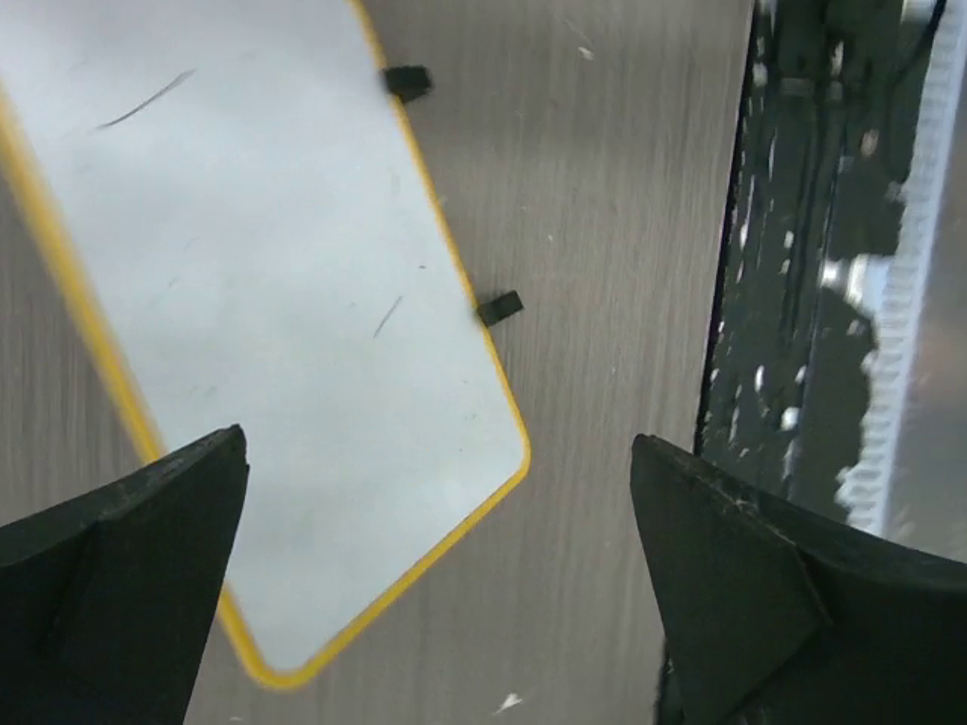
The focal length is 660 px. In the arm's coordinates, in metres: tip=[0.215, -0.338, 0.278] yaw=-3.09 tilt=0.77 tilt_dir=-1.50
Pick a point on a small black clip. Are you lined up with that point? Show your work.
Small black clip: pixel (408, 83)
Going straight down, the gripper lands at: (452, 358)
Gap right in the image ≈ -0.024 m
Gap up in the image ≈ 0.153 m
Image right, in the arm's axes = (cos(yaw), sin(yaw)) = (cos(-3.09), sin(-3.09)) = (-0.999, -0.052)
Image up, in the arm's axes = (-sin(yaw), cos(yaw)) = (0.052, -0.999)
Move = gap right × image right + gap up × image up = -0.024 × (-0.999, -0.052) + 0.153 × (0.052, -0.999) = (0.032, -0.152) m
New position = tip + move = (0.215, -0.338) + (0.032, -0.152) = (0.247, -0.490) m
Length of the move = √(0.032² + (-0.152)²) = 0.155 m
Lined up (within 0.02 m)? 0.155 ≥ 0.02, so no
